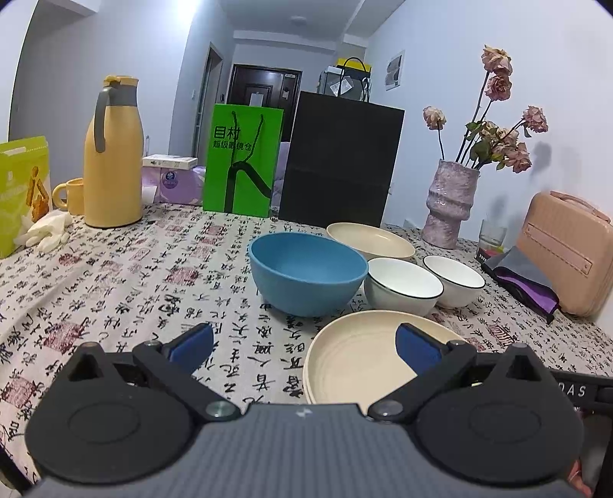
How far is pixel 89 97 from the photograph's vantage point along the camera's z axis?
6.980ft

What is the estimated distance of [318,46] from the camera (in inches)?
151.47

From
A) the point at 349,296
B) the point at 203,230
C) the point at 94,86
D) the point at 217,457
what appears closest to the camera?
the point at 217,457

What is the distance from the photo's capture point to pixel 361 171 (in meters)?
0.656

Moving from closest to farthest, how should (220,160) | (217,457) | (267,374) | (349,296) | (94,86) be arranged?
(217,457)
(267,374)
(349,296)
(220,160)
(94,86)

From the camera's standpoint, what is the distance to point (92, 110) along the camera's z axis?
2194 mm

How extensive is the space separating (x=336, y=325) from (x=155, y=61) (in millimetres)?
3168

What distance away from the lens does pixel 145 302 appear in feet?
1.026

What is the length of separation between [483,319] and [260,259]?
37.4 centimetres

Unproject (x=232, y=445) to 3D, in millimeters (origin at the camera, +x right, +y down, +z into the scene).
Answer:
(-14, 37, 46)

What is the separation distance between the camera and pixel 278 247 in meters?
0.404

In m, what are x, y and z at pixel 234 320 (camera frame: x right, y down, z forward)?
(-0.083, 0.076, 0.323)

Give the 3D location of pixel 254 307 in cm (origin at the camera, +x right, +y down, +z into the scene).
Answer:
(-6.4, 6.6, 35.5)

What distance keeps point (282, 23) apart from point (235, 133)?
13.618 feet

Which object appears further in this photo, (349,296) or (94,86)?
(94,86)

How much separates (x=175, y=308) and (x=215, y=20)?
13.037ft

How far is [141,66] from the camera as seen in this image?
2.118 metres

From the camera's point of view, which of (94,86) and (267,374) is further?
(94,86)

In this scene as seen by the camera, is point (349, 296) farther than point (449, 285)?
No

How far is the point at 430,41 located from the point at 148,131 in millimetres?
2683

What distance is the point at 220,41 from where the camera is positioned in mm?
3125

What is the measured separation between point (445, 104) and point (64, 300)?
1.808 metres

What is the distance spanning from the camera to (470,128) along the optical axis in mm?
556
